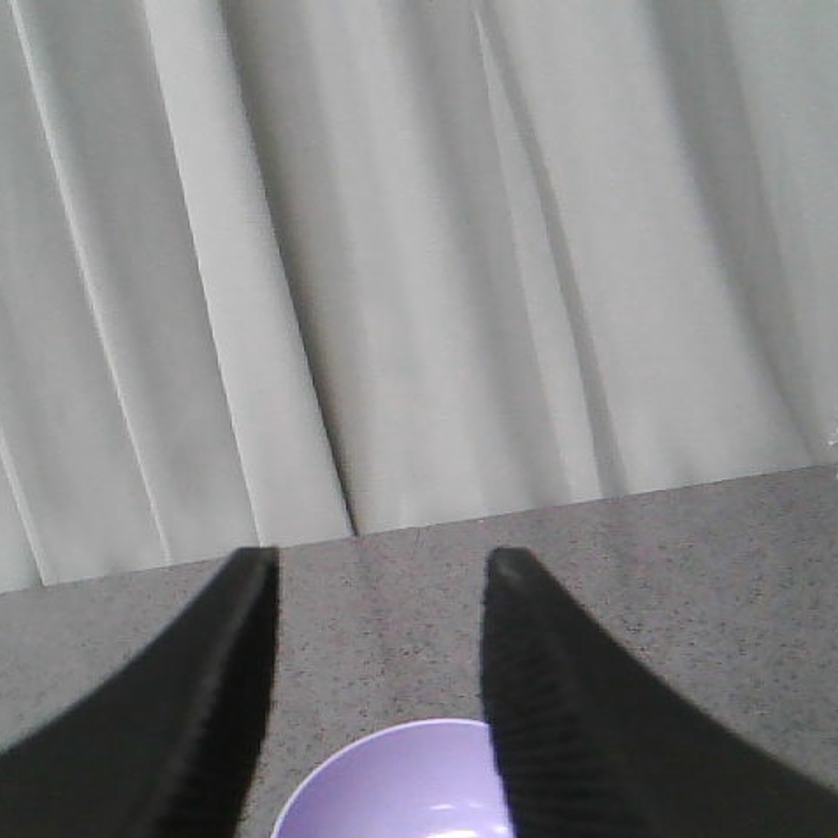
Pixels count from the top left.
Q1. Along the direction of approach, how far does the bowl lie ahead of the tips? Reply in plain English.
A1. Estimated 234 mm.

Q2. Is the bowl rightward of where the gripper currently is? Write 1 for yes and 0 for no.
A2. 1

